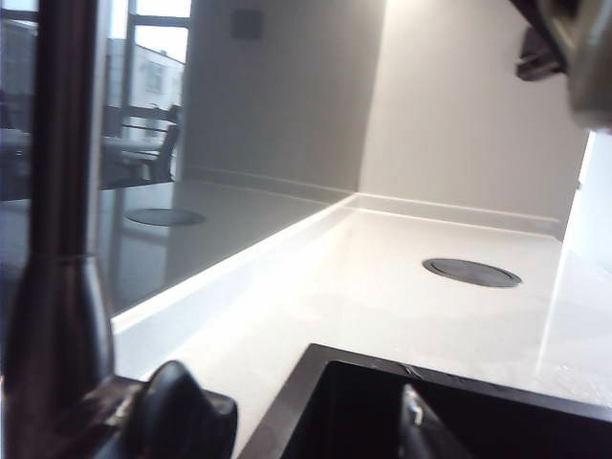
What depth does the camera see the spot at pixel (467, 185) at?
123.1 centimetres
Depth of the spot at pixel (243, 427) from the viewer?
29.2 centimetres
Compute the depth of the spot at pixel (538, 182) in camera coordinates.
119.0 centimetres
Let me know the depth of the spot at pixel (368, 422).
39.2 centimetres
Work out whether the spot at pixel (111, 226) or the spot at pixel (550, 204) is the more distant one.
the spot at pixel (550, 204)
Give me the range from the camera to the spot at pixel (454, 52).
117.4 centimetres
